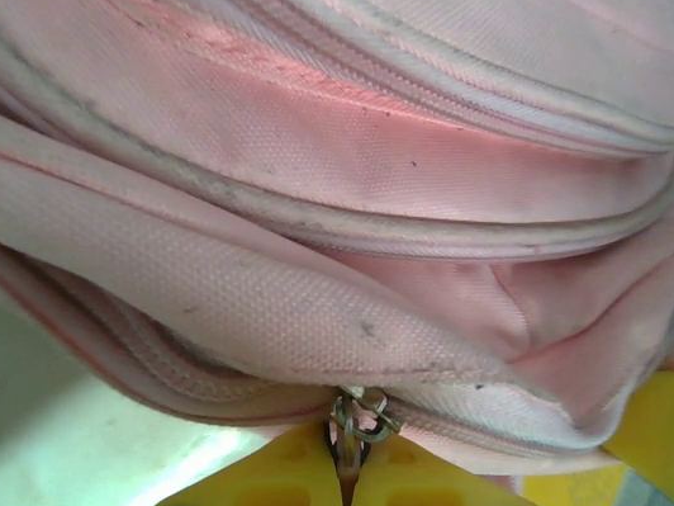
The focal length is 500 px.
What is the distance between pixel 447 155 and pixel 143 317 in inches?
2.61

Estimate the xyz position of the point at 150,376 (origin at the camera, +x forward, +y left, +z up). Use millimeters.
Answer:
(83, 31, -21)

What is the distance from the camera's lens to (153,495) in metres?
0.118

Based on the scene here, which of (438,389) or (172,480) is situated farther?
(172,480)

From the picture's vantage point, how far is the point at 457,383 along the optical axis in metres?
0.078

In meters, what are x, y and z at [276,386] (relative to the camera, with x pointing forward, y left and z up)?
(0.085, 0.010, -0.023)

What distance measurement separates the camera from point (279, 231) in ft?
0.275

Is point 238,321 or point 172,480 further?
point 172,480

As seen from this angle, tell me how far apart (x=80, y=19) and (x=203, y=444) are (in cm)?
9.8

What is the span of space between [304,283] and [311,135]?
1.15 inches

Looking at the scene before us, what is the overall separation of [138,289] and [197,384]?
0.92 inches

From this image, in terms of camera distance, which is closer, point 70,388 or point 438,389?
point 438,389

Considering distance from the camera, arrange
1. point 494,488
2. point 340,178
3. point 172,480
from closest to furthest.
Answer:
point 494,488
point 340,178
point 172,480

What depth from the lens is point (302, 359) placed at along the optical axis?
71 mm

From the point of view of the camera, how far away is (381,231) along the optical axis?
92 mm

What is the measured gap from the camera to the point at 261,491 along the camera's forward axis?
0.070m

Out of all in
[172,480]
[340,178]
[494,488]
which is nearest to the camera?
[494,488]

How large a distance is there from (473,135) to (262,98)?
48 mm

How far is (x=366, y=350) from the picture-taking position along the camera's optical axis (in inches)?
2.85

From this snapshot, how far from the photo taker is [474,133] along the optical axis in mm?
108

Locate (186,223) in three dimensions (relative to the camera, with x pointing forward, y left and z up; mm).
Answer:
(69, 21, 4)

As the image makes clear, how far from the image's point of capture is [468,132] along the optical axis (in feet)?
0.352
